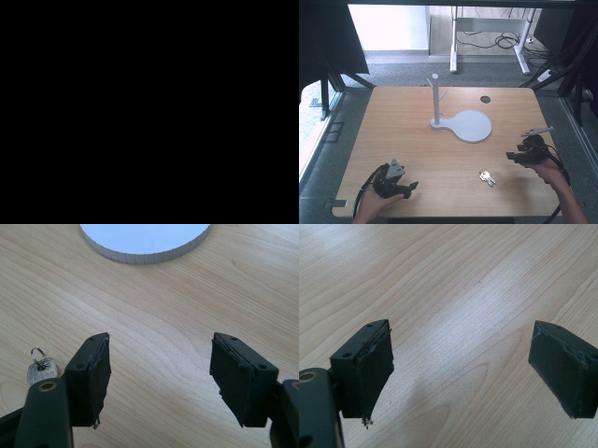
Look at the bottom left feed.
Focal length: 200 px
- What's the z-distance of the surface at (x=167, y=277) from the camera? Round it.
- 22 cm.
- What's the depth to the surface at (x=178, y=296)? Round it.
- 21 cm.
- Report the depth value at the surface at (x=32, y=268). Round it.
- 23 cm.
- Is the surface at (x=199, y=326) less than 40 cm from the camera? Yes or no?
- Yes.
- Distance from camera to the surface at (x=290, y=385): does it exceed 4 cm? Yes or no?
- Yes.
